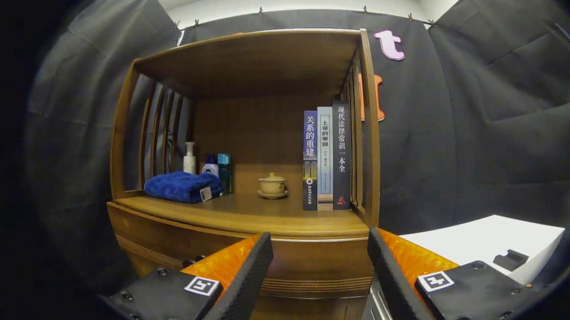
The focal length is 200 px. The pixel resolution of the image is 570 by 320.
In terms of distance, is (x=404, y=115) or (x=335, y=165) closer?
(x=335, y=165)

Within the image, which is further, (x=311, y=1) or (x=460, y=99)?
(x=311, y=1)

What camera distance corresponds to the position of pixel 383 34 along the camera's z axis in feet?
3.110

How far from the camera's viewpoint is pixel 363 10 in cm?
100.6

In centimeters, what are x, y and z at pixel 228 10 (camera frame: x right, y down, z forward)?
(-56.5, -141.4, 122.6)

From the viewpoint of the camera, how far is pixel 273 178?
1.964 feet

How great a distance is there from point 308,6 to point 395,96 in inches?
41.11

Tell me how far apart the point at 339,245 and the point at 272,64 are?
486mm

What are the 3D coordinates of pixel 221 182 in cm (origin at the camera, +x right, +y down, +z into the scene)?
(-21.3, 8.7, 65.6)

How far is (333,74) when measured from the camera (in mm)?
506

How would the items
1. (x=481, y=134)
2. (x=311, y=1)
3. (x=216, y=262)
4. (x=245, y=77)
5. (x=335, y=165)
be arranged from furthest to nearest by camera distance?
(x=311, y=1)
(x=481, y=134)
(x=245, y=77)
(x=335, y=165)
(x=216, y=262)

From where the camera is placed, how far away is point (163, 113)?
58.8cm

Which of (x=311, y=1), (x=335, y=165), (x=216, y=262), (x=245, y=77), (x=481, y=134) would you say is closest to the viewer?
(x=216, y=262)

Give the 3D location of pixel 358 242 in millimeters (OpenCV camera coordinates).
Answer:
(106, 144, 272)

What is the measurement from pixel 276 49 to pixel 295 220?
41.6 centimetres

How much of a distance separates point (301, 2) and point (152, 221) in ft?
5.690

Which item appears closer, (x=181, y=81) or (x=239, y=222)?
(x=239, y=222)

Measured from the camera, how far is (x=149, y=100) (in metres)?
0.494

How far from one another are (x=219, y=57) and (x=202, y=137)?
0.404 meters

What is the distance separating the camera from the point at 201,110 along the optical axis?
0.765m

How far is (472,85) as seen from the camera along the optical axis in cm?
69.0

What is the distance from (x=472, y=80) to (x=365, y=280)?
1.222 m

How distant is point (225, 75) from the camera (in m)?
0.542
